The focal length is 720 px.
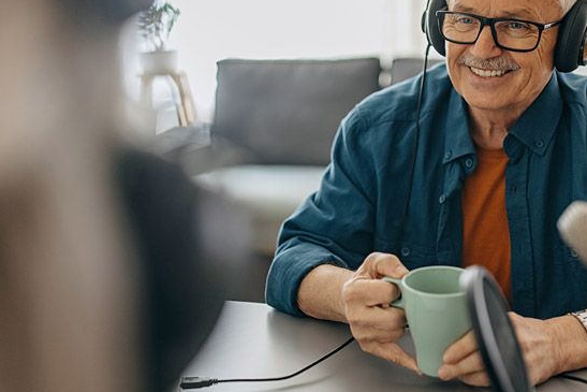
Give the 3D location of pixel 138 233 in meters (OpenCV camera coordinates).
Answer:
(-0.05, 0.01, 0.26)

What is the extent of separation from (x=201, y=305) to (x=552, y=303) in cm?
94

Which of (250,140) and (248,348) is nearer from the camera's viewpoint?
(248,348)

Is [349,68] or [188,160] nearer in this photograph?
[188,160]

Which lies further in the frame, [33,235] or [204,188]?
[204,188]

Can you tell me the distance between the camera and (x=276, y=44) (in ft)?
12.3

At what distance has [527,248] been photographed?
44.3 inches

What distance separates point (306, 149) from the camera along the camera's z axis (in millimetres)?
2914

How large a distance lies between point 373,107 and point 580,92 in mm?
357

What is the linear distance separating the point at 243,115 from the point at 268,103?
0.38ft

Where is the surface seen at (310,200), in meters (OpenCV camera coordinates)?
(0.03, 0.01, 1.22)

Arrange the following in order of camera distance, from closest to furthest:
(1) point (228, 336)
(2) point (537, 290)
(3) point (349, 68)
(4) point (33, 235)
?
1. (4) point (33, 235)
2. (1) point (228, 336)
3. (2) point (537, 290)
4. (3) point (349, 68)

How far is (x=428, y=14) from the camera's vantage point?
1216mm

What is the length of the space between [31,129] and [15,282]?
5 centimetres

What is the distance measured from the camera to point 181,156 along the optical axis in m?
0.27

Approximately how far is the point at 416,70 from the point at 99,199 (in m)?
2.42

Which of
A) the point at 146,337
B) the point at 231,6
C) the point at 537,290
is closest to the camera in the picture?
the point at 146,337

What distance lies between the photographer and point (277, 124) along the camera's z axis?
2.94m

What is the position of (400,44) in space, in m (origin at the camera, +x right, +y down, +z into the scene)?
(0.59, -0.83, 3.89)

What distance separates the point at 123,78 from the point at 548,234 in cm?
102

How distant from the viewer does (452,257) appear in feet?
3.88

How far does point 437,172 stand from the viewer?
1.22 m

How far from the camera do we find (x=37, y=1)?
213 mm
